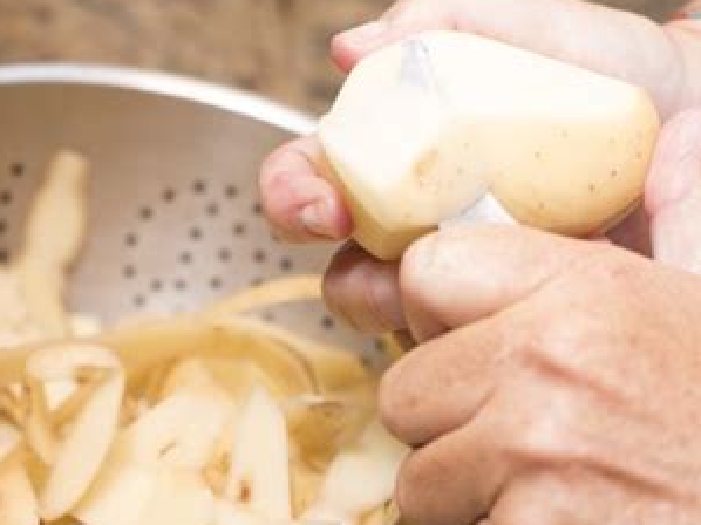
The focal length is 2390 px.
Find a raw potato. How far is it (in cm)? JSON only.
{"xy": [467, 148], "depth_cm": 67.5}
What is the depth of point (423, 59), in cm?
68.2
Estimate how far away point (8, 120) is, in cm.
97.0
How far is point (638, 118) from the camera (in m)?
0.693
